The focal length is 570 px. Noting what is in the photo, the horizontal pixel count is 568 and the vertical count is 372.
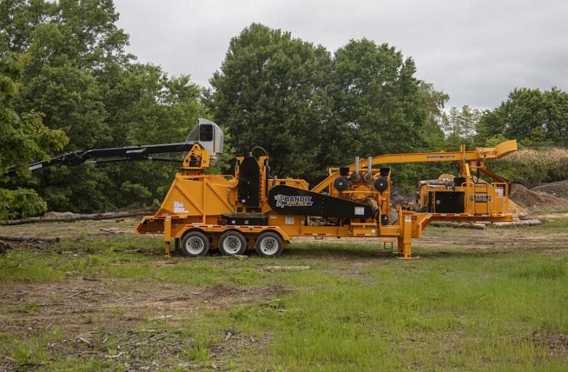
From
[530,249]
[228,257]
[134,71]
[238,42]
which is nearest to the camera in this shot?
[228,257]

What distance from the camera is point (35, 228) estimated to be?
24344mm

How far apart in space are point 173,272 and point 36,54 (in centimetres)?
2628

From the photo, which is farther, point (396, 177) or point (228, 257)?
point (396, 177)

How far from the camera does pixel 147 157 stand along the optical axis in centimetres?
1855

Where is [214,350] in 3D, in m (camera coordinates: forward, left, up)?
(7.60, 0.92, -2.19)

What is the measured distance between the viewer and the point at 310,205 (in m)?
17.4

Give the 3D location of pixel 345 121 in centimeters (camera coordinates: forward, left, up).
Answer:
(4481, -479, 509)

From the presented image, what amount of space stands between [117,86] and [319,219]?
24.8 m

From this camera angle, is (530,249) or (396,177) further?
(396,177)

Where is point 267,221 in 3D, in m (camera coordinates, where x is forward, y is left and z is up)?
(17.72, 0.50, -1.11)

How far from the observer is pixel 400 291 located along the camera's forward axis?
36.8 feet

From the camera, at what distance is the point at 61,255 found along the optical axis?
16438 millimetres

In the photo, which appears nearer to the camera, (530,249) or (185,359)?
(185,359)

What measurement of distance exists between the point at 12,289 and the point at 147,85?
2899cm

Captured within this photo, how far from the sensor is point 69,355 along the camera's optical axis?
287 inches

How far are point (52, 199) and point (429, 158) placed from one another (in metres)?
23.1

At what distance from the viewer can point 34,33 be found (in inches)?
1400

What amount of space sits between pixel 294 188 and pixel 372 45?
31.6 metres

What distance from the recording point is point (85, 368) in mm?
6762

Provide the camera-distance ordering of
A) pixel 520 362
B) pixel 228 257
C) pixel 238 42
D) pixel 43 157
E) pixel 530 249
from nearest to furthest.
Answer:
pixel 520 362, pixel 43 157, pixel 228 257, pixel 530 249, pixel 238 42

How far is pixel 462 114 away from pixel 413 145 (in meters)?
15.1

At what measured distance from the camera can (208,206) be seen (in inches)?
692
